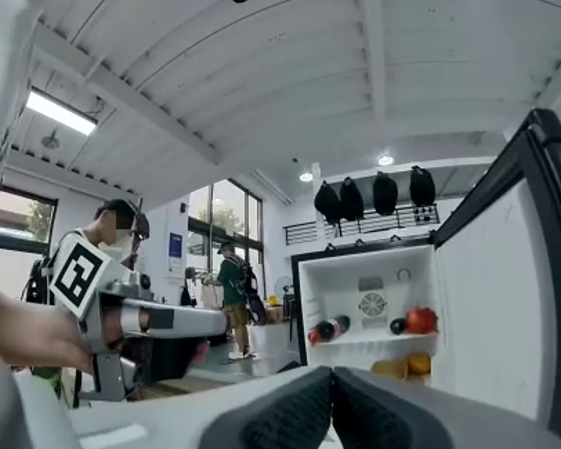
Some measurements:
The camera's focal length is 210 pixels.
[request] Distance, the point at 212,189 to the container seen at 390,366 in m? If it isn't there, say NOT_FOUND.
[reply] Somewhere around 5.60 metres.
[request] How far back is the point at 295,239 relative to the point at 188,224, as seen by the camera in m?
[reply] About 2.06 metres.
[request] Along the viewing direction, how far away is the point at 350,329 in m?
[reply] Roughly 0.65 metres from the viewpoint.
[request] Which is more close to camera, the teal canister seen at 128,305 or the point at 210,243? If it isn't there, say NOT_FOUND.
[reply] NOT_FOUND
